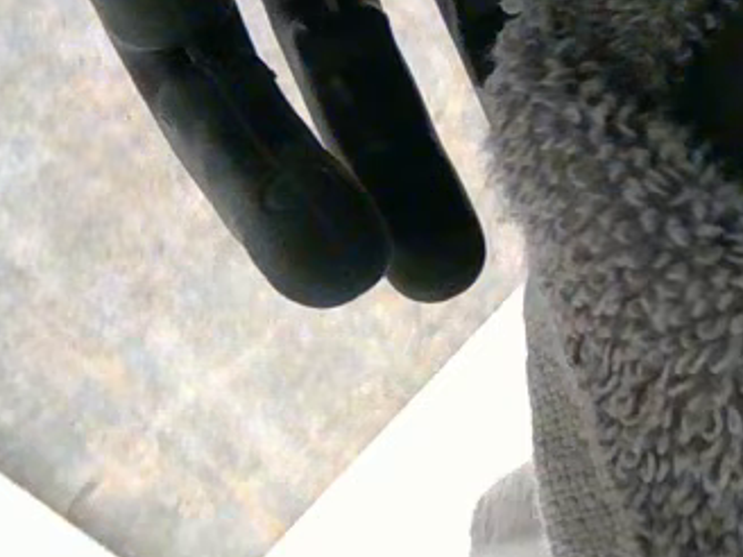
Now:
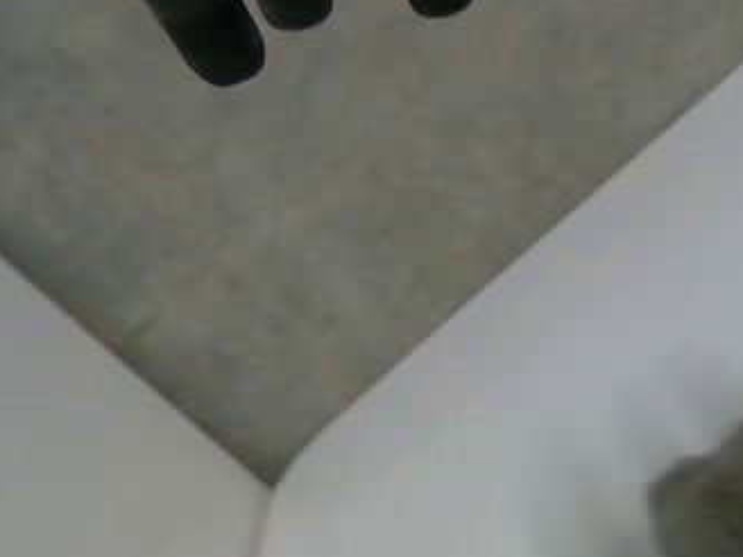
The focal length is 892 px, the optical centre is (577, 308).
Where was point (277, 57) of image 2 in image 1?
[191, 246]
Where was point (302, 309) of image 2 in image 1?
[230, 458]
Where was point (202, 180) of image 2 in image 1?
[133, 356]
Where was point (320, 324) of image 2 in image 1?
[247, 470]
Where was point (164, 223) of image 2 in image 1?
[102, 396]
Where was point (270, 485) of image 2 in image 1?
out of view
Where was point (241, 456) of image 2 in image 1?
out of view
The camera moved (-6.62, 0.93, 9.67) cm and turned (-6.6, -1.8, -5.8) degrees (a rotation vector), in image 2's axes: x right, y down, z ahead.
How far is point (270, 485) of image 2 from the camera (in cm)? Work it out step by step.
Match in image 1: out of view, so can't triangulate
Depth ≈ 62.2 cm
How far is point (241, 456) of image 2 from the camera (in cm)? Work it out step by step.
Match in image 1: out of view, so can't triangulate
Depth ≈ 62.5 cm
